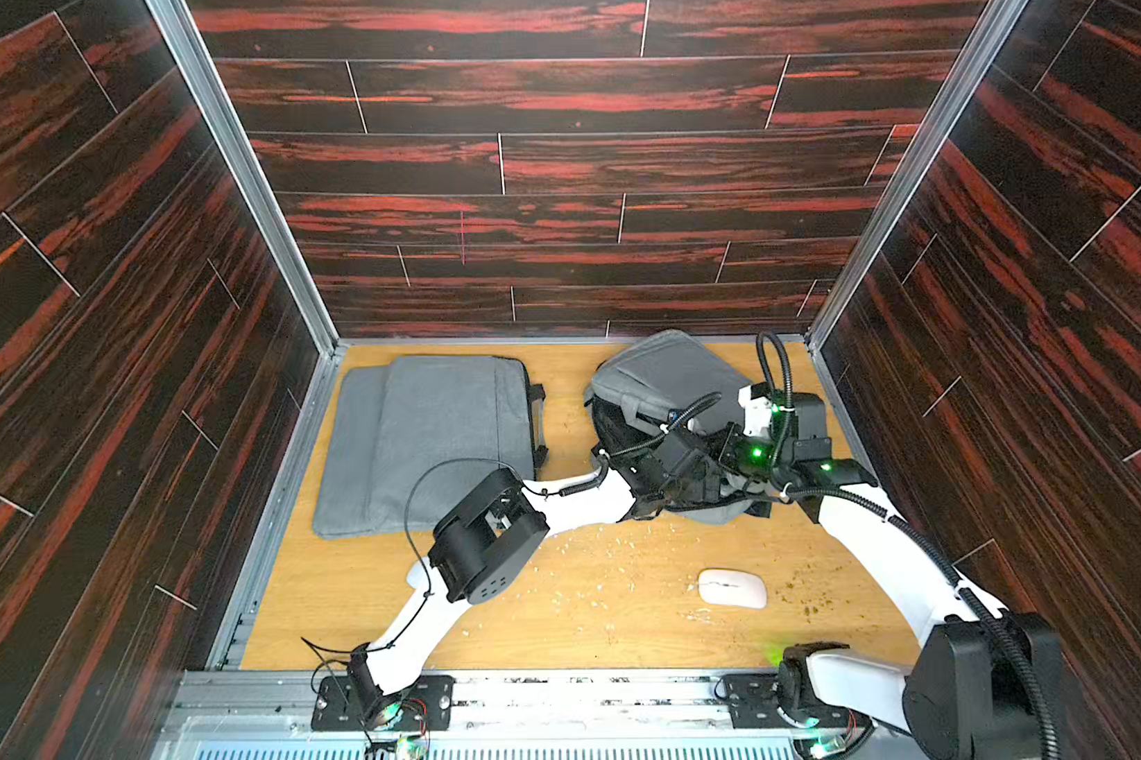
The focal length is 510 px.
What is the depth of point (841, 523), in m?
0.563
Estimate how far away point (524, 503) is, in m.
0.568
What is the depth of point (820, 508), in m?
0.587
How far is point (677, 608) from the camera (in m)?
0.841
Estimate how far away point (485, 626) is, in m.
0.823
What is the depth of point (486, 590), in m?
0.546
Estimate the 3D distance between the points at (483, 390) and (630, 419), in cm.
30.9
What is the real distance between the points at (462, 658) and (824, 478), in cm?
59.3
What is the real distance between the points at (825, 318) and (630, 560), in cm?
73.7
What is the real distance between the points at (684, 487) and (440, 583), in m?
0.401
